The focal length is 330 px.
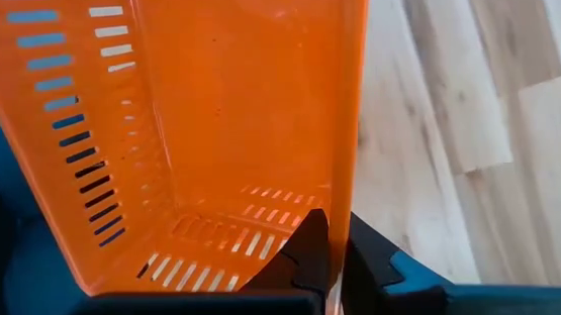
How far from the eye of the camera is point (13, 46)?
136 mm

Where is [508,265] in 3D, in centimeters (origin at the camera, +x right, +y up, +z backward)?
(17.6, -8.3, -24.0)

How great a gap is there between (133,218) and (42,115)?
0.231 feet

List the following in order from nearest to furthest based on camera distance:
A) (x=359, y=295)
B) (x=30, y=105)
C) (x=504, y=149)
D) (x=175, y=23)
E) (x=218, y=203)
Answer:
1. (x=359, y=295)
2. (x=30, y=105)
3. (x=175, y=23)
4. (x=218, y=203)
5. (x=504, y=149)

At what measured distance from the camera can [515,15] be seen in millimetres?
229

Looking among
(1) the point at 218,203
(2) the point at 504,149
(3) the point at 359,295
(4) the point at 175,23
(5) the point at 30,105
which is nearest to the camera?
(3) the point at 359,295

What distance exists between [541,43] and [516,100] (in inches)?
1.64

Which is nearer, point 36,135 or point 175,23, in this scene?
point 36,135

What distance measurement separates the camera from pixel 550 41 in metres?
0.22

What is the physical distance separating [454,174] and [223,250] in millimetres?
185

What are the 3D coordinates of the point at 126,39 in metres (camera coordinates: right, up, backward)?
(-0.083, 0.064, -0.183)

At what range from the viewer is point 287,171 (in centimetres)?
18.7

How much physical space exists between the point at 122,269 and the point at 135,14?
0.14 meters

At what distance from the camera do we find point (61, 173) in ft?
0.50

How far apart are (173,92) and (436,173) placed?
0.662 feet

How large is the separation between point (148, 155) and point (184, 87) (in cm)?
4.6

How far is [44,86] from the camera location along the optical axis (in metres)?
0.15

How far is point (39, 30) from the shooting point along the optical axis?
0.14m

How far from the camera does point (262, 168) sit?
7.57 inches

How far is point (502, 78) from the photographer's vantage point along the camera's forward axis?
0.23m

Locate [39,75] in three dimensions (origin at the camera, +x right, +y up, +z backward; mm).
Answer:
(-102, 35, -145)

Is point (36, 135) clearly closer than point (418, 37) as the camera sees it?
Yes

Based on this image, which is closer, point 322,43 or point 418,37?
point 322,43
